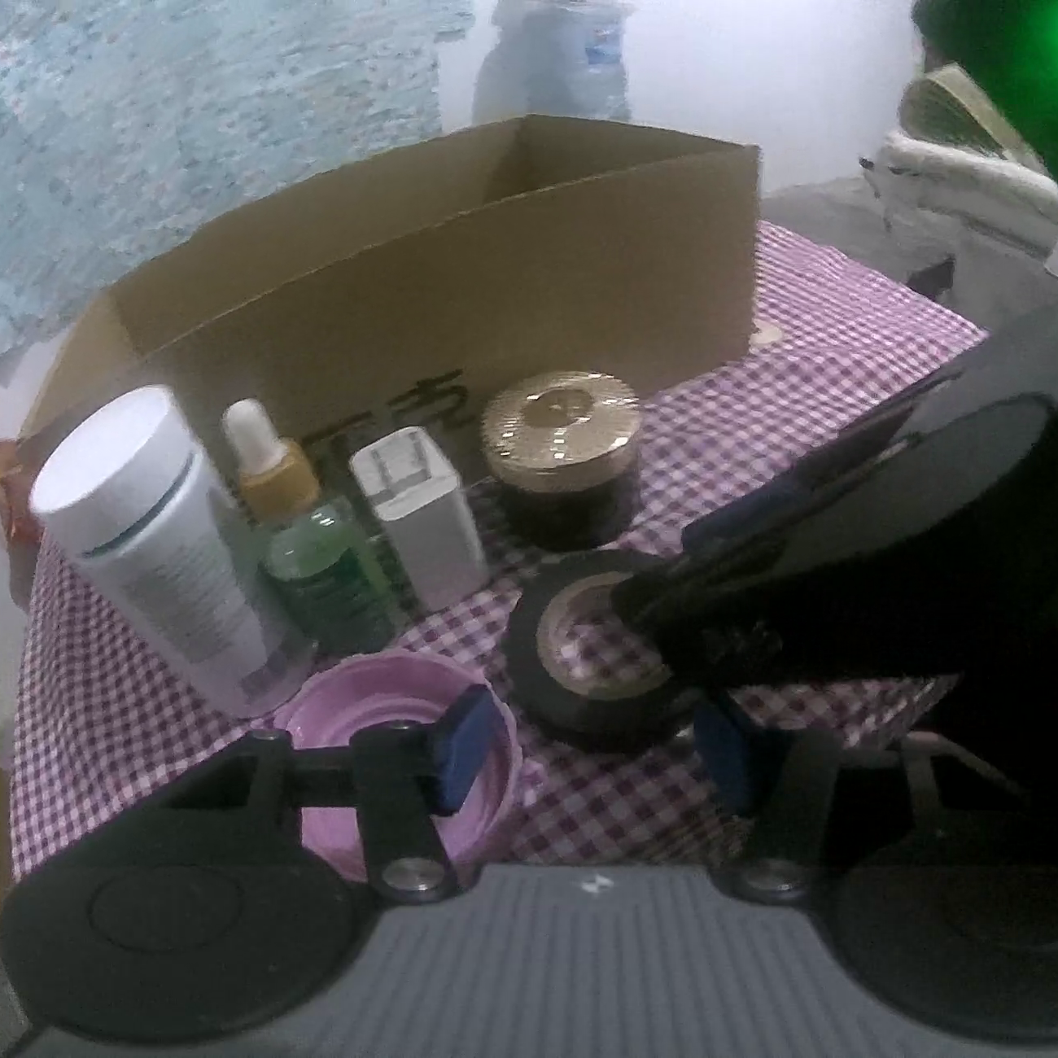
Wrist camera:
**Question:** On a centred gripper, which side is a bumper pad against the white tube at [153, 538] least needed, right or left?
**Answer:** Right

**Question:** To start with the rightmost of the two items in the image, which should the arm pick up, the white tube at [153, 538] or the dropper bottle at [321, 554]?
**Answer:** The dropper bottle

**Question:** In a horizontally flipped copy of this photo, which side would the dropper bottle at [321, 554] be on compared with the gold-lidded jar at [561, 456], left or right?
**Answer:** Right

